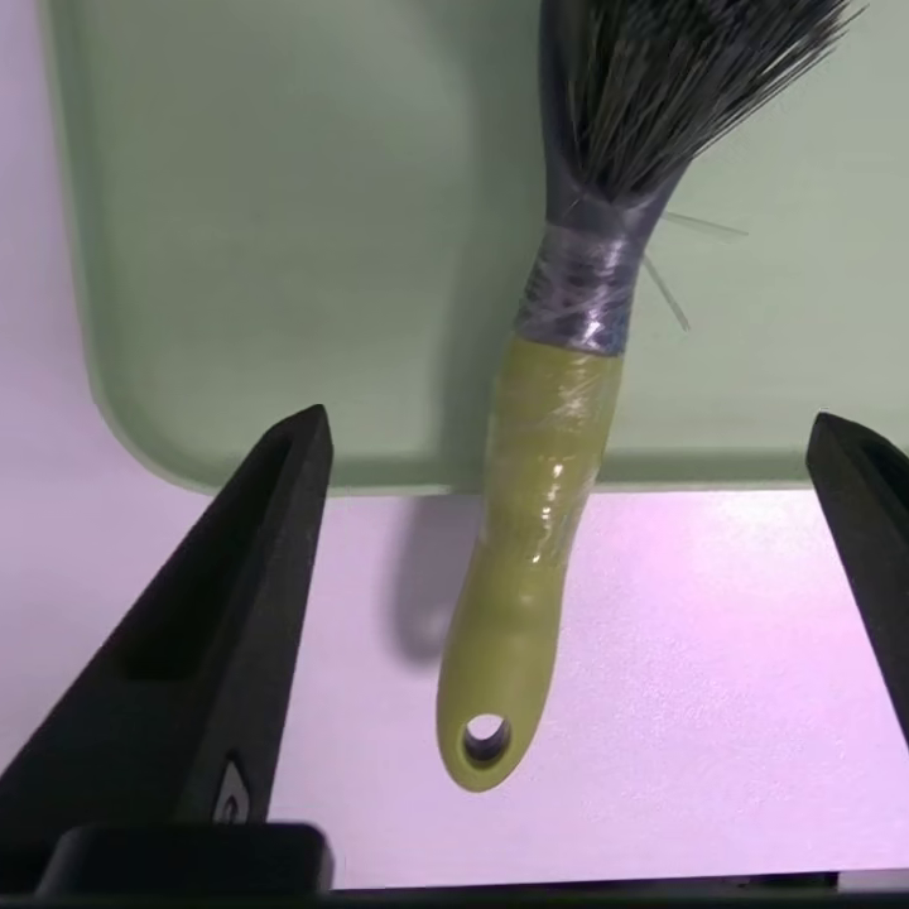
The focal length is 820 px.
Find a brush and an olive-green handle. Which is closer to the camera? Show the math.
Brush: at (660, 67), depth: about 16.2 cm
Olive-green handle: at (559, 383), depth: about 18.4 cm
Depths: 16.2 < 18.4
Closer: brush
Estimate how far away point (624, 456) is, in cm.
22.6
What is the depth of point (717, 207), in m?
0.21
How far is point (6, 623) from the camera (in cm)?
22.9
